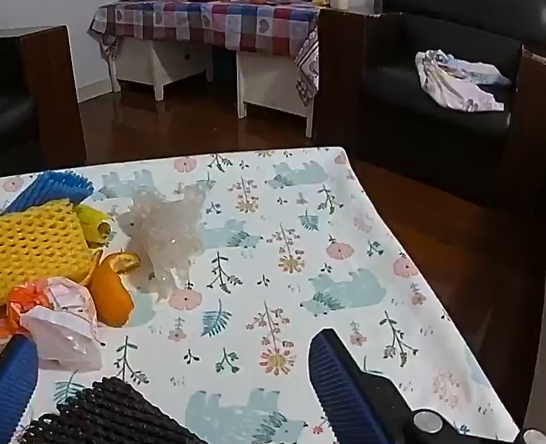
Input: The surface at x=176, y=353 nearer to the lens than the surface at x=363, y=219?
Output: yep
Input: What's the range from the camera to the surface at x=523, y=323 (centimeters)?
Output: 91.2 cm
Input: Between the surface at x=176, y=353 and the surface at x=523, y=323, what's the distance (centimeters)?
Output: 99.3 cm
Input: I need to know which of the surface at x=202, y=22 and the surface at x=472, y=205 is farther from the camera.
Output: the surface at x=202, y=22
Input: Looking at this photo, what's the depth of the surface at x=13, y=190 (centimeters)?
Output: 37.0 cm
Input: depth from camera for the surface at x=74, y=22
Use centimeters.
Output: 186.3 cm
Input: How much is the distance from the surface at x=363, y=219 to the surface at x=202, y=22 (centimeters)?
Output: 162.3 cm
